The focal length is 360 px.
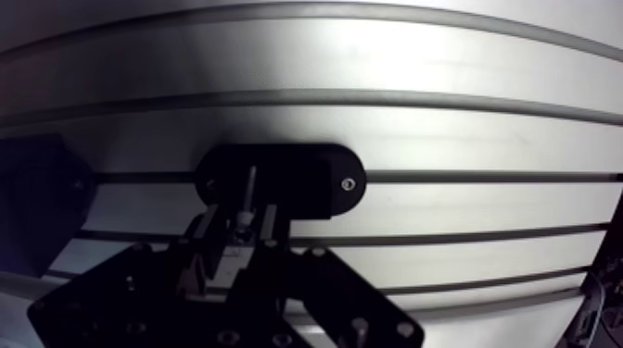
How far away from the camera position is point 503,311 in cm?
26.6

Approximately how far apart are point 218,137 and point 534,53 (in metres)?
0.204

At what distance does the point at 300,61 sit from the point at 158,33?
3.30 inches

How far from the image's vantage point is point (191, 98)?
0.201 meters

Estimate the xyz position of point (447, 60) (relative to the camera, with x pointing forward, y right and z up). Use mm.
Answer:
(184, 80, 71)

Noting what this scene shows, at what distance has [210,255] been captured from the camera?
0.477ft

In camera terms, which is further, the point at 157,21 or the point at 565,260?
the point at 565,260

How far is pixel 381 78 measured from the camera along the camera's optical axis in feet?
0.622

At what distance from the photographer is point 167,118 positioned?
7.90 inches

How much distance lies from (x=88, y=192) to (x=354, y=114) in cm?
18.7

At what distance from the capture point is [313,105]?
0.198 metres

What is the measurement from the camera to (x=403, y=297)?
10.54 inches

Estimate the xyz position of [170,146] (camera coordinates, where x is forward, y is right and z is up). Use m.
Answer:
(0.209, -0.086, 0.023)

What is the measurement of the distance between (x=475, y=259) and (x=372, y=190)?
0.355 ft

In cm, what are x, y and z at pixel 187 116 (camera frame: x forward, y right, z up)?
(20.0, -7.1, 4.0)

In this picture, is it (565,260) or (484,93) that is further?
(565,260)

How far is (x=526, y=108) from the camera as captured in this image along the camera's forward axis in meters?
0.200

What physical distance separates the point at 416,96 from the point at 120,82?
0.179 meters

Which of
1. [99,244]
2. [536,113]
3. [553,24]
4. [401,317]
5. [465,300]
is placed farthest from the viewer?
[465,300]

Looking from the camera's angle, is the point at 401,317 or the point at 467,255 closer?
the point at 401,317

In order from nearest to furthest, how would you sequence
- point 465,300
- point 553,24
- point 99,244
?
point 553,24 < point 99,244 < point 465,300

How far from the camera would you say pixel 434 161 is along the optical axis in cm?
21.3

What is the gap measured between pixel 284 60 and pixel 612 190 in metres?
0.286
